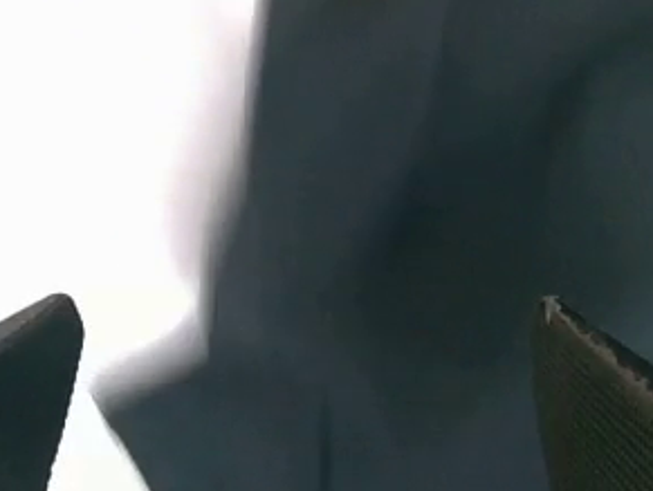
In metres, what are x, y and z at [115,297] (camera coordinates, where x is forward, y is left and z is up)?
(0.283, 0.067, -0.016)

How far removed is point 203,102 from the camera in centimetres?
27.1

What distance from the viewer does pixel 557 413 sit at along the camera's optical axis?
12.9 centimetres

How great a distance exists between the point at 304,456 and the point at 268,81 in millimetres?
129

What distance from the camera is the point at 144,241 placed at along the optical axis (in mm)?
280

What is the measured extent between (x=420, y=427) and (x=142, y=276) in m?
0.106

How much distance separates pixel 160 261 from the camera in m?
0.282

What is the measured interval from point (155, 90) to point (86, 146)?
0.027 metres

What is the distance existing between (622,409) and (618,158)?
18.1cm

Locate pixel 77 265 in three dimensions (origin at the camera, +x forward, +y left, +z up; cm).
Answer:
(27.9, 7.8, -0.6)

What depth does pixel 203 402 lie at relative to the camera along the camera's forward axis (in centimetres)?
29.8

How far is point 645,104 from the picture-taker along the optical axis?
264 mm

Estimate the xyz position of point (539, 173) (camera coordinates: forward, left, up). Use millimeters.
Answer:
(272, -66, 22)

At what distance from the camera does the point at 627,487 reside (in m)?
0.099

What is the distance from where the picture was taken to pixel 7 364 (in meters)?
0.118

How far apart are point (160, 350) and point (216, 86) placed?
0.289ft

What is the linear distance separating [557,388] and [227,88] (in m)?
0.170

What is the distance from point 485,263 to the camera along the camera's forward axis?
0.926ft
